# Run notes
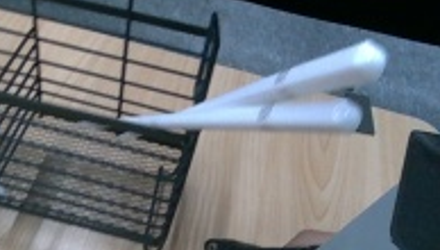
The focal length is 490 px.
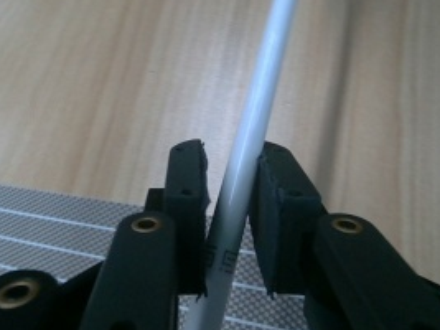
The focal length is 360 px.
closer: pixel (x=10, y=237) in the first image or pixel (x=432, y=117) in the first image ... pixel (x=10, y=237) in the first image
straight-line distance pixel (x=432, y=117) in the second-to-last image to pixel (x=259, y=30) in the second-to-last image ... 55 cm
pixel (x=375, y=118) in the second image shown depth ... 15 cm
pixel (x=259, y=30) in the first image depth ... 157 cm
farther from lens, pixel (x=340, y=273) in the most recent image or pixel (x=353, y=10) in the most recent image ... pixel (x=353, y=10) in the most recent image
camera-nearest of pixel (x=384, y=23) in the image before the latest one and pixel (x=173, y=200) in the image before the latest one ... pixel (x=173, y=200) in the image before the latest one
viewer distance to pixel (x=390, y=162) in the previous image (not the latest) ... 42 cm
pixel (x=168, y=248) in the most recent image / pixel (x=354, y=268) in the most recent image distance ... 3 cm
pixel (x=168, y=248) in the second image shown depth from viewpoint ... 7 cm
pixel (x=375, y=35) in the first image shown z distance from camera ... 167 cm
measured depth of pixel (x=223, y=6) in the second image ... 19 cm
